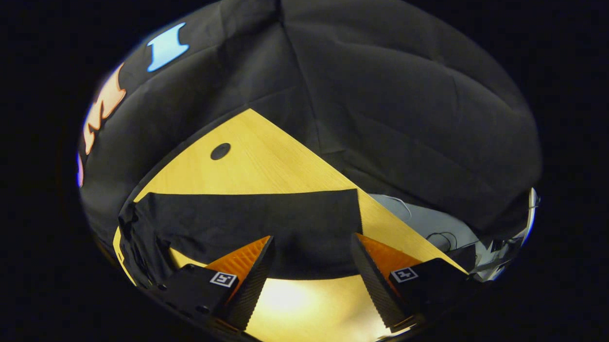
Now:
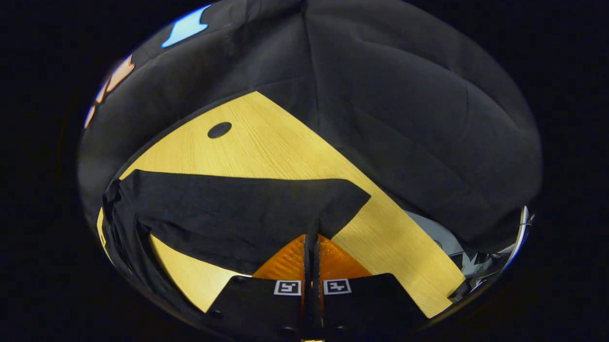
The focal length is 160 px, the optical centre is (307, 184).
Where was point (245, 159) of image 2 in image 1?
[246, 178]
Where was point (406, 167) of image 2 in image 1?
[407, 163]
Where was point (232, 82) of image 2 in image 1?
[226, 101]
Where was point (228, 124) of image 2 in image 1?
[227, 145]
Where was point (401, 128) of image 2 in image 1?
[396, 126]
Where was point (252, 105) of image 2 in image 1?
[247, 124]
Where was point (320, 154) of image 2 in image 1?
[310, 167]
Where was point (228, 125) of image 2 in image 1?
[228, 146]
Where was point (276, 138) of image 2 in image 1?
[270, 155]
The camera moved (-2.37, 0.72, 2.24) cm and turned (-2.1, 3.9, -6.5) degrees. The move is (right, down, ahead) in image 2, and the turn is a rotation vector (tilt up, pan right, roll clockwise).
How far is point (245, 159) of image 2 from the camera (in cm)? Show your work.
Match in image 1: (246, 178)
Lens distortion: small
Without the rotation = (246, 178) rotated by (2.1, -3.9, 6.5) degrees = (234, 164)
Disparity in x = 234 - 245 = -11 px
Pixels from centre = 234 - 307 = -73 px
Depth = (focal length · move right - pixels from centre · move ahead) / disparity = (160 · (-2.37) - (-73) · 2.24) / (-11) = (-379.2 - (-163.52)) / (-11) = -215.68 / (-11) = 19.6 cm
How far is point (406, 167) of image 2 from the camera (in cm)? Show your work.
Match in image 1: (407, 163)
Lens distortion: too large to triangulate
Estimated depth ≈ 64.0 cm
